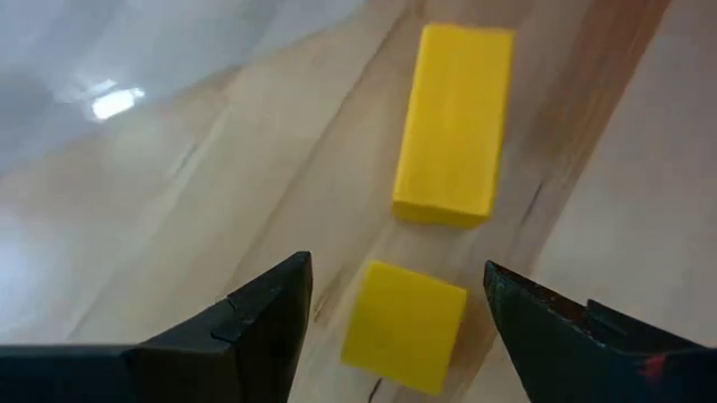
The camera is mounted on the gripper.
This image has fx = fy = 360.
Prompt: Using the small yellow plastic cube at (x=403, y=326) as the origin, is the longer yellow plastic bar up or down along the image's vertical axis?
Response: Up

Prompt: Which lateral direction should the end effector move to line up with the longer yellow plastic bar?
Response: Right

